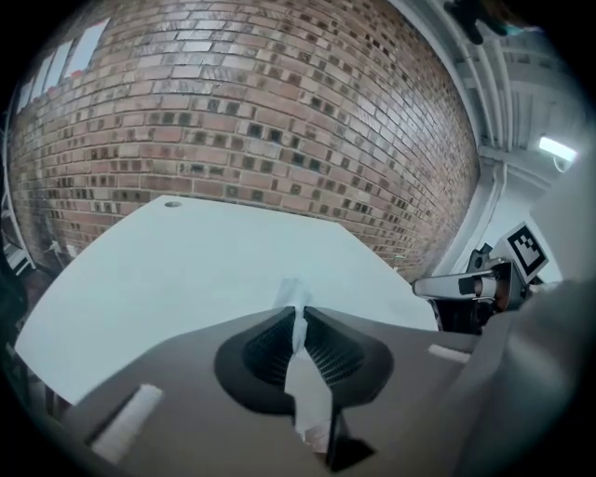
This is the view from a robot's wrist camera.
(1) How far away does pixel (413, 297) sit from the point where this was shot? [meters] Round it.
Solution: 0.30
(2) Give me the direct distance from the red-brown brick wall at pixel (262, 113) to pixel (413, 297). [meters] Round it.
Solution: 0.75
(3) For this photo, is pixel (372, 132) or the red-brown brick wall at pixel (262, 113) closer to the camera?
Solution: red-brown brick wall at pixel (262, 113)
